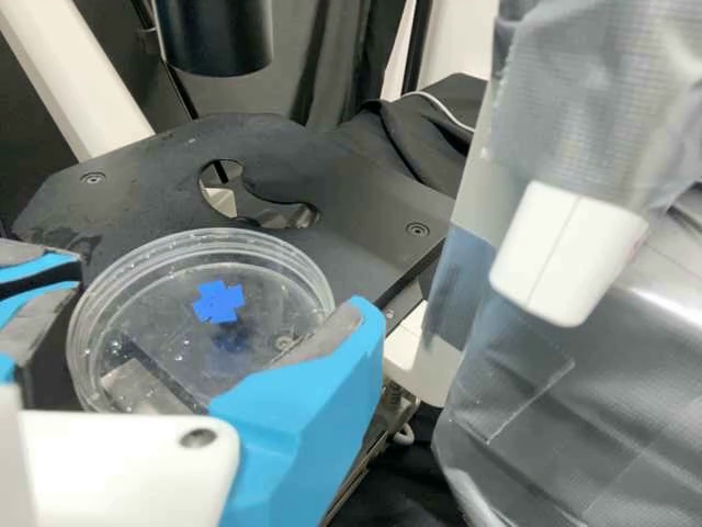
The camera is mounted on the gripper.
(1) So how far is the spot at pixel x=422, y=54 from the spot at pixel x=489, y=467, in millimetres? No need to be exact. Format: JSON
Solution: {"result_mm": 891}
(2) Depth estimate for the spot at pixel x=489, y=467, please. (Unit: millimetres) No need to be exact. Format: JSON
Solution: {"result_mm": 163}
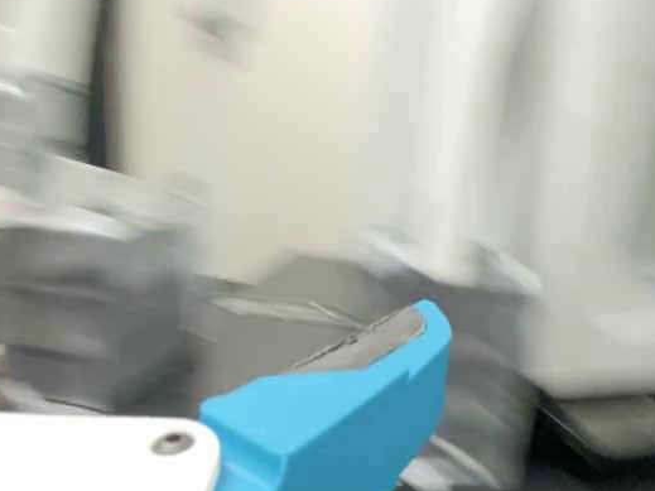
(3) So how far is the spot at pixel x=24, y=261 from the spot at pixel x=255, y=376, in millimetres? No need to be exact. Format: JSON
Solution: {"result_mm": 163}
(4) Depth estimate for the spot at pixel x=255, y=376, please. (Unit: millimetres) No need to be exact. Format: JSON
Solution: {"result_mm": 395}
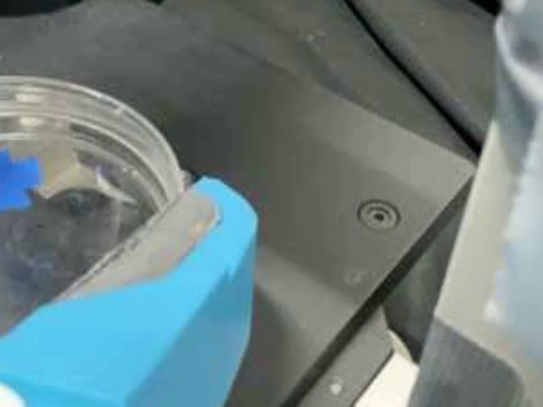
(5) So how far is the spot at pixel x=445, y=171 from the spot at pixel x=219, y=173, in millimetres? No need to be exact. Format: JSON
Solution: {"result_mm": 70}
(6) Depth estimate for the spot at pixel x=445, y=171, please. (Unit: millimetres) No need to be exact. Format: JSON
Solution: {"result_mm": 245}
